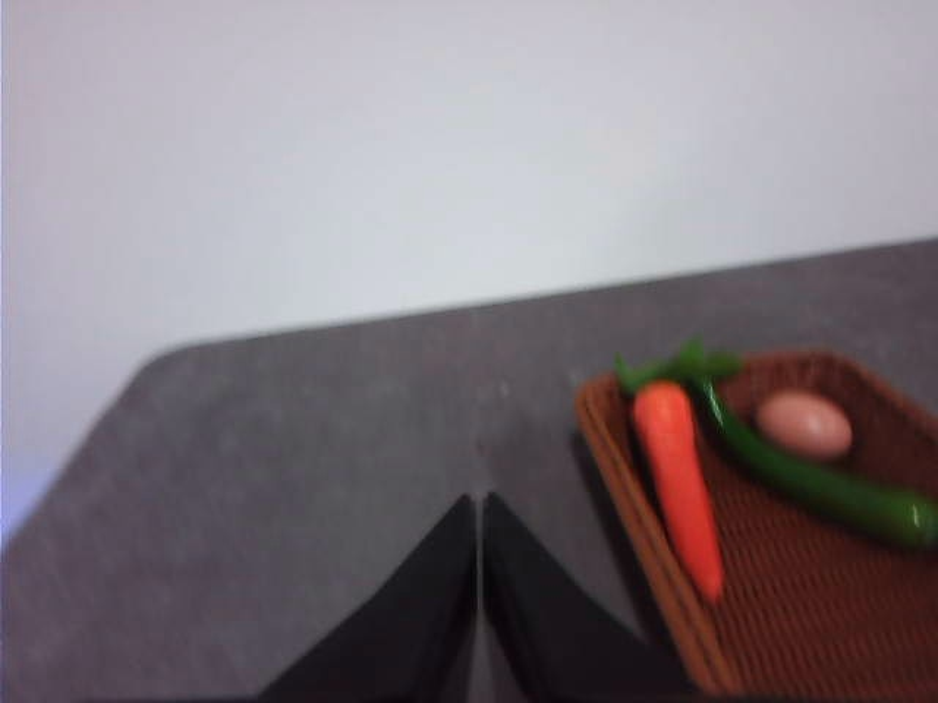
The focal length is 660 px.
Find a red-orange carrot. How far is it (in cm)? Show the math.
Pixel: (682, 475)
Endpoints: (659, 497), (706, 488)
Apparent size = √((706 − 659)² + (497 − 488)²) = 48 px
Physical size ≈ 2.8 cm
Depth = focal length × physical size / apparent size = 660 × 2.8 / 48 = 38.5 cm
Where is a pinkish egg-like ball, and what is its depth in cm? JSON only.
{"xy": [805, 425], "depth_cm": 42.9}
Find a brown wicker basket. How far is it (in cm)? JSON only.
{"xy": [667, 588], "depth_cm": 30.4}
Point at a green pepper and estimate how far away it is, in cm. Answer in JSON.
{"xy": [821, 491], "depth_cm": 38.9}
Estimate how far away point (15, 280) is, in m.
0.696
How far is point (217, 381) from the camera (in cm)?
67.2
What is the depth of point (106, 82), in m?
0.625
